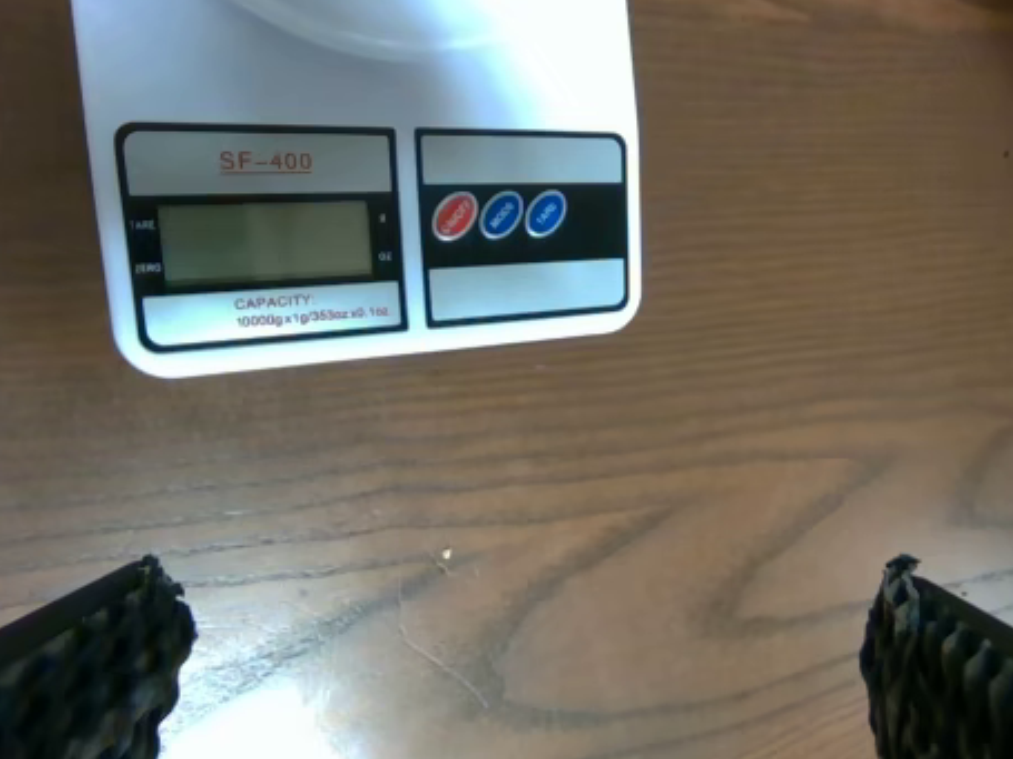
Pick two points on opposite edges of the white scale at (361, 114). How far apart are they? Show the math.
Real span ≈ 15.1 cm
Edges: (91, 171), (634, 124)
Apparent span = √((634 − 91)² + (171 − 124)²) = 545 px
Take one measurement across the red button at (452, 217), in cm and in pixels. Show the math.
Real span ≈ 1.6 cm
Edges: (435, 235), (473, 197)
Apparent span = √((473 − 435)² + (235 − 197)²) = 54 px
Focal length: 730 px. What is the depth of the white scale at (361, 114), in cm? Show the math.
Depth = focal length × real span ÷ apparent span = 730 × 15.1 ÷ 545 = 20.2 cm
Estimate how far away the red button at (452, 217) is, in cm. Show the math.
Depth = focal length × real span ÷ apparent span = 730 × 1.6 ÷ 54 = 21.6 cm
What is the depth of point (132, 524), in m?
0.19
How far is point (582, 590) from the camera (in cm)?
24.5
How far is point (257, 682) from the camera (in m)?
0.20
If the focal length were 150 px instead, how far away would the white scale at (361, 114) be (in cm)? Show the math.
Depth = focal length × real span ÷ apparent span = 150 × 15.1 ÷ 545 = 4.2 cm
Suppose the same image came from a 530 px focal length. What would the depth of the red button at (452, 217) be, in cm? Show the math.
Depth = focal length × real span ÷ apparent span = 530 × 1.6 ÷ 54 = 15.7 cm
